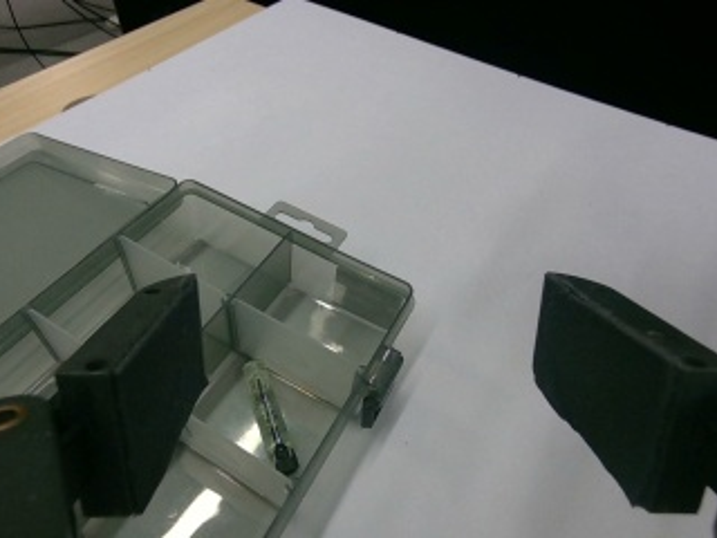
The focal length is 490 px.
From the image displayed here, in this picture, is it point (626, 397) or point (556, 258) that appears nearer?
point (626, 397)

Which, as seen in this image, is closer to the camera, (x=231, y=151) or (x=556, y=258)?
(x=556, y=258)

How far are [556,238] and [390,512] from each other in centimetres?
19.4

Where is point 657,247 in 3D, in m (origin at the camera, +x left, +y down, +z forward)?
(-0.184, -0.013, 0.310)

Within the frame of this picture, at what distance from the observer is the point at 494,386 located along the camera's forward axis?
0.765 feet

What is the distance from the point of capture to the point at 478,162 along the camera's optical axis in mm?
346

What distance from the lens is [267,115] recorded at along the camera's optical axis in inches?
14.04

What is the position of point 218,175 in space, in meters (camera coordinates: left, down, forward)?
(0.090, -0.060, 0.307)

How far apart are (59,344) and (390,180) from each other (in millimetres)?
215

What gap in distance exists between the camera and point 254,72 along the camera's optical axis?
393mm

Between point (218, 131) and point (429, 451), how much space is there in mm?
253

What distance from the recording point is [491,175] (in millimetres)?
337

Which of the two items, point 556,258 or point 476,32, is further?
point 476,32

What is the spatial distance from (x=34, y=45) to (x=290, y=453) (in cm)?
183.5

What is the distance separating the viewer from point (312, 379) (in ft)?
0.680

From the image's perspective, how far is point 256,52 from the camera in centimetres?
41.5

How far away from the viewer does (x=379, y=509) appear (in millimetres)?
192
